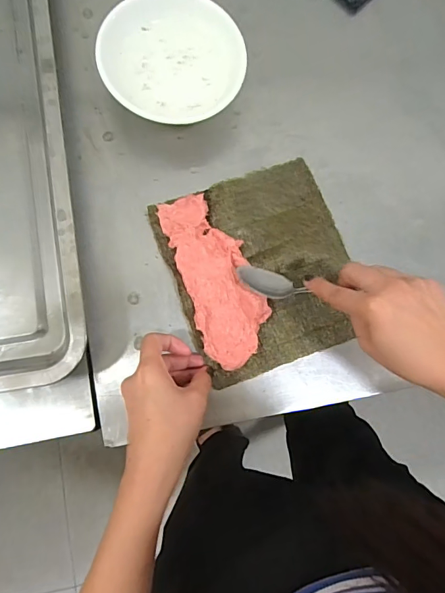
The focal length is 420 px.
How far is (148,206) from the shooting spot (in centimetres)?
43.7

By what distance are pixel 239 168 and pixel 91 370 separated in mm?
259

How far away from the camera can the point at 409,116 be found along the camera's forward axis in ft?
1.638

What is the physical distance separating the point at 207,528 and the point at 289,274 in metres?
0.300

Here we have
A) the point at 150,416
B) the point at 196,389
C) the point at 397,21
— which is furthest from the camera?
the point at 397,21

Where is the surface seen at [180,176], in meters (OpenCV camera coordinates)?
(-0.045, -0.128, 0.452)

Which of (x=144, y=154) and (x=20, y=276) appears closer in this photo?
(x=20, y=276)

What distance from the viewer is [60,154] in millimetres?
393

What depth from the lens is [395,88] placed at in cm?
50.6

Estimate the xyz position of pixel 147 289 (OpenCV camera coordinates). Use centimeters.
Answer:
(-7.6, -0.7, 42.5)

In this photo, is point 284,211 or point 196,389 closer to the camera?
point 196,389

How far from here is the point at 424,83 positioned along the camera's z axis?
509 mm

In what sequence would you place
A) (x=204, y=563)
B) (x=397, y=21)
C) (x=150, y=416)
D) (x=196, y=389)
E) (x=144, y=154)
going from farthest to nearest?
1. (x=397, y=21)
2. (x=144, y=154)
3. (x=204, y=563)
4. (x=196, y=389)
5. (x=150, y=416)

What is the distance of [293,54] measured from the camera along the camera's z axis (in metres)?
0.501

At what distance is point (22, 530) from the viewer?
1.067m

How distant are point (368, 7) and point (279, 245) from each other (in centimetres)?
32.0

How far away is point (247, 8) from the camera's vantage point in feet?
1.636

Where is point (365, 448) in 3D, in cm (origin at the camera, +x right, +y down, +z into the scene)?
(21.6, 23.1, 63.1)

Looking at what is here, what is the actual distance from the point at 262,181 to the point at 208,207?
6.7cm

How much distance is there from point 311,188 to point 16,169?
0.310 metres

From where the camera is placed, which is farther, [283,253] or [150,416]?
[283,253]

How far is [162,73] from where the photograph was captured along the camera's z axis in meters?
0.457

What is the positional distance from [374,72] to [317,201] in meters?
0.185
